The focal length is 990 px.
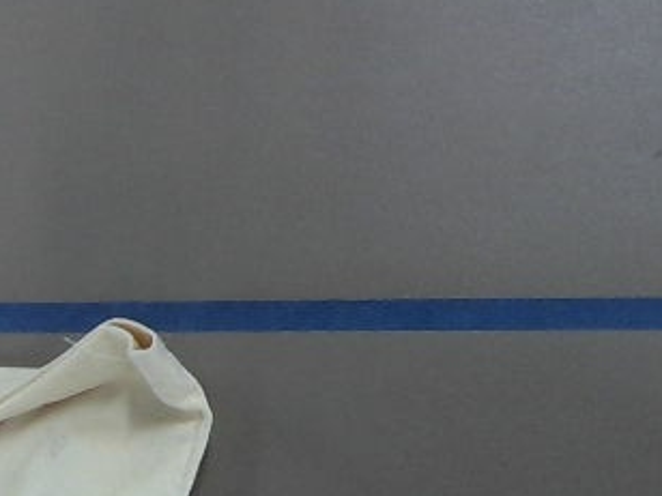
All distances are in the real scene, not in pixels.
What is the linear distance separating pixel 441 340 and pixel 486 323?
1.5cm

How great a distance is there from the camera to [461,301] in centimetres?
31.4

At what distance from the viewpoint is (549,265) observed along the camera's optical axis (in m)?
0.313

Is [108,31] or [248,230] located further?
[108,31]

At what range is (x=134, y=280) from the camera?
33.2cm

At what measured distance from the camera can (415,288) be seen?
0.317m

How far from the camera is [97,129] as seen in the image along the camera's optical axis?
0.347m

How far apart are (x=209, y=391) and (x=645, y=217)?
14.8cm

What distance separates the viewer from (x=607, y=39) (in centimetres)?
32.8

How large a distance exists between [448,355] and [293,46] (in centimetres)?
12.0

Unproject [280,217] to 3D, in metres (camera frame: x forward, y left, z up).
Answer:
(0.329, 0.017, 0.010)

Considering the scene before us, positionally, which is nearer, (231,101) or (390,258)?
(390,258)

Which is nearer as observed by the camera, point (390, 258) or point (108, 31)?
point (390, 258)

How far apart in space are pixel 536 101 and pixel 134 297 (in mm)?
147

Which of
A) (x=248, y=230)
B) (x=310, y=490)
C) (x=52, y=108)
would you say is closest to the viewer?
(x=310, y=490)

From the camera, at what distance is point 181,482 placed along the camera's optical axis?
1.021 feet

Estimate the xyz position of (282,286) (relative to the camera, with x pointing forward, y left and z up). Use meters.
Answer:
(0.324, 0.015, -0.012)

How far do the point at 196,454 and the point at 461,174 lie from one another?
0.121 m

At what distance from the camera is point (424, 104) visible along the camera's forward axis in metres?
0.332

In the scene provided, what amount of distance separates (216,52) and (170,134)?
0.033m

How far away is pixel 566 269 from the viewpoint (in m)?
0.312

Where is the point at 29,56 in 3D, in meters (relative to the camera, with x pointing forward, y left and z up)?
(0.358, 0.108, 0.069)

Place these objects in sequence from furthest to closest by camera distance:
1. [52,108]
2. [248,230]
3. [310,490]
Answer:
[52,108] → [248,230] → [310,490]
